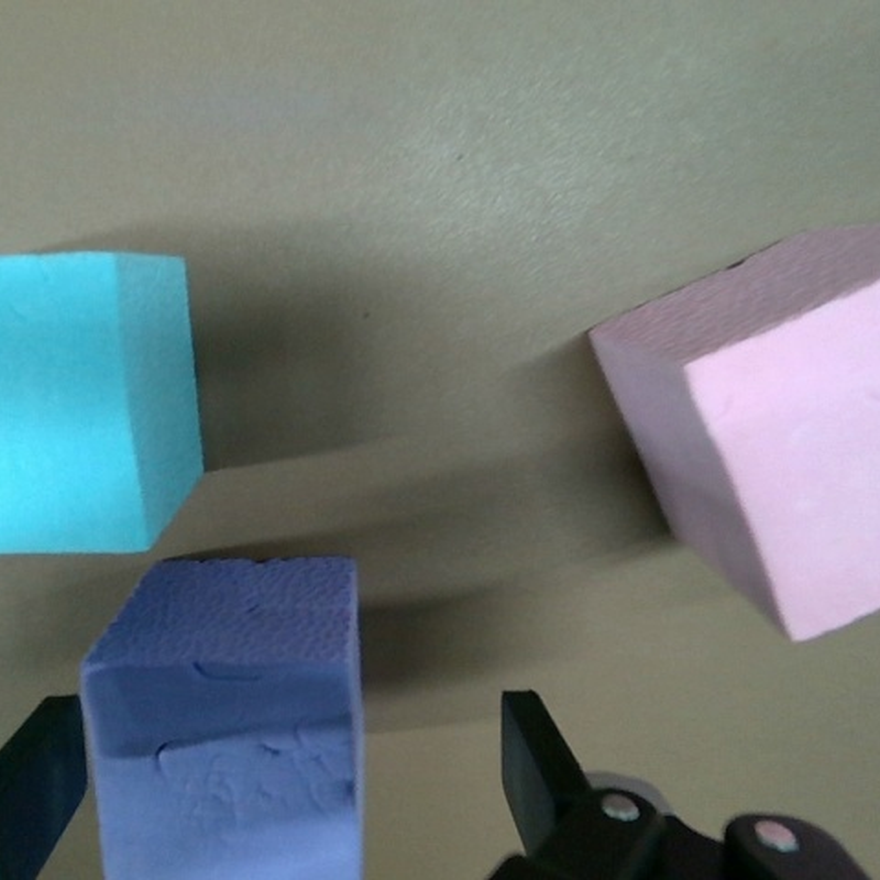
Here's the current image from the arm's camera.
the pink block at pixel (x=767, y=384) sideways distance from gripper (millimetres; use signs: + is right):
+86
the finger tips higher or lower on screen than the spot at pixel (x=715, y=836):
higher
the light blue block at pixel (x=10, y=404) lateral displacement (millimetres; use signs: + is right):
-52
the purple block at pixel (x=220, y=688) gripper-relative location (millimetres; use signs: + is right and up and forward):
-15, +10, -15
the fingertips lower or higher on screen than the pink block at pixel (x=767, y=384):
lower
